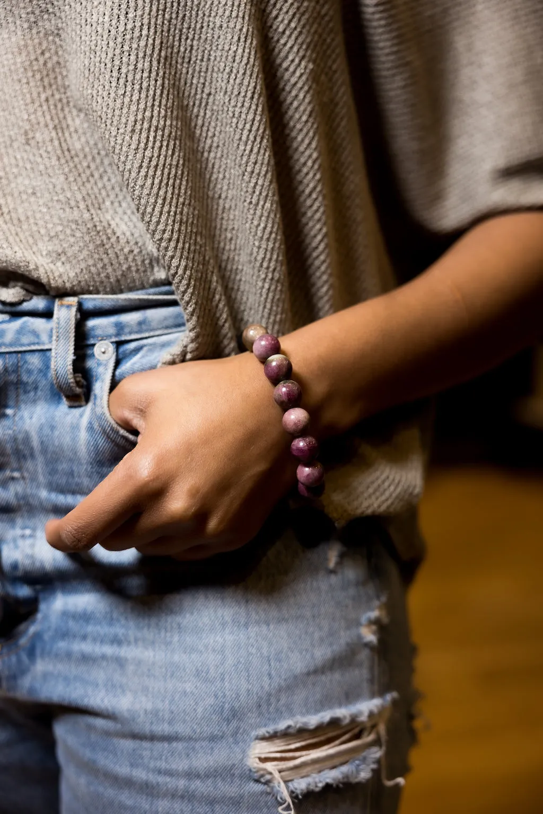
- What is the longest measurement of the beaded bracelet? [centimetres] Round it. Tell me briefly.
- Around 8 centimeters, longest side.
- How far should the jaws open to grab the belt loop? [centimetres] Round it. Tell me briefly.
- Looks like 1 centimeter.
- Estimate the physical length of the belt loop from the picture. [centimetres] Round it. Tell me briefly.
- Probably 5 centimeters.
